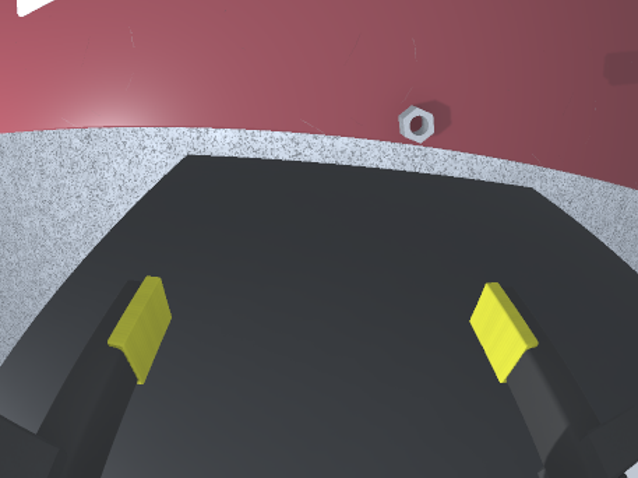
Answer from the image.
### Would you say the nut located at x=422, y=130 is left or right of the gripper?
Right

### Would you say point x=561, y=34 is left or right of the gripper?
Right

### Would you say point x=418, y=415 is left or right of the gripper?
Right

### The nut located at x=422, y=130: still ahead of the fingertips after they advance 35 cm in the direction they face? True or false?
False

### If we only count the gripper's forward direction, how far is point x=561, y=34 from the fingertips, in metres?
0.18 m

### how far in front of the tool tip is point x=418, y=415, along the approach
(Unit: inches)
4 in

